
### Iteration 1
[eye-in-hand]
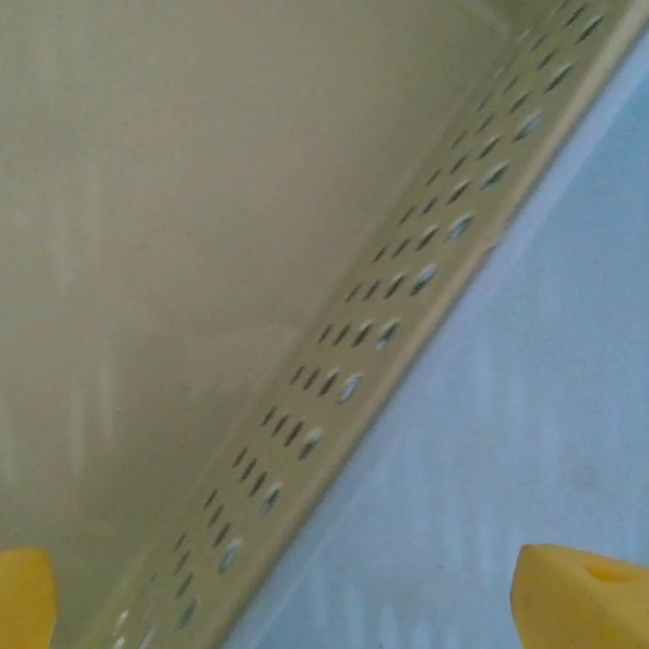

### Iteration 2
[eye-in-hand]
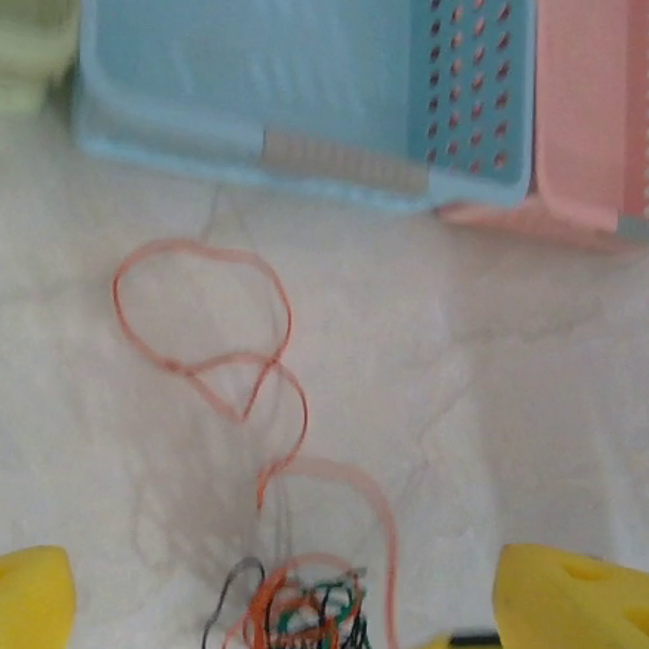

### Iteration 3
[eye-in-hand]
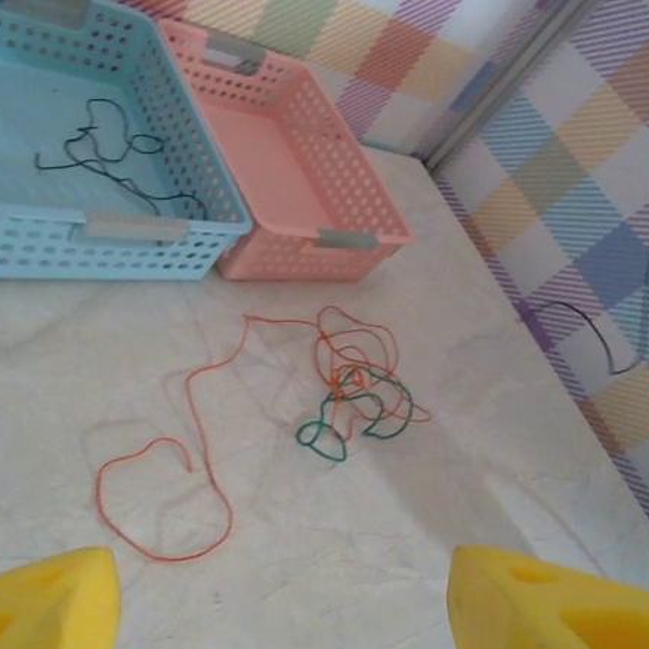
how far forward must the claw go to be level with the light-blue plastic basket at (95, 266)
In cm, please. 37 centimetres
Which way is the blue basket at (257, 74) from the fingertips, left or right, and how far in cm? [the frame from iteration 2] 1 centimetre to the left
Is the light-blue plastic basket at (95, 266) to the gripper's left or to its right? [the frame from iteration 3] left
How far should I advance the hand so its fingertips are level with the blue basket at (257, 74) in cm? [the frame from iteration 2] 26 centimetres
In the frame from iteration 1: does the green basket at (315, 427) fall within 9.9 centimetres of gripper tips yes
